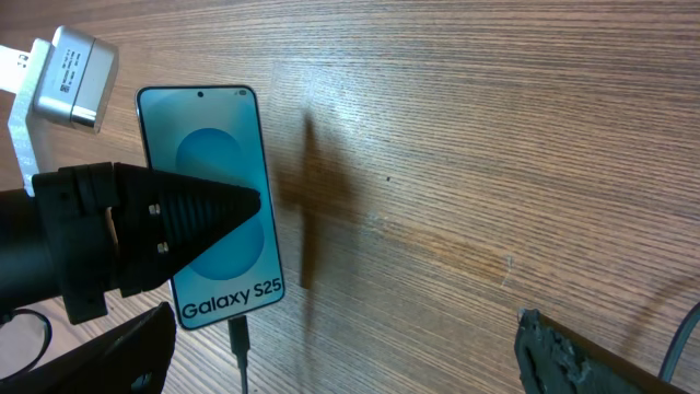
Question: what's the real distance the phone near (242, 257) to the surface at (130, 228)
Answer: around 0.067 metres

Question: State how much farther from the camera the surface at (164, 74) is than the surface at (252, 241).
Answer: around 0.102 metres

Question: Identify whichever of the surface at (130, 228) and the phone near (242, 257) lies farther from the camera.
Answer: the phone near (242, 257)

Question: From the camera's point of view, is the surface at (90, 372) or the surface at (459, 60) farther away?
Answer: the surface at (459, 60)

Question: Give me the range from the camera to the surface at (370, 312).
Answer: around 0.227 metres

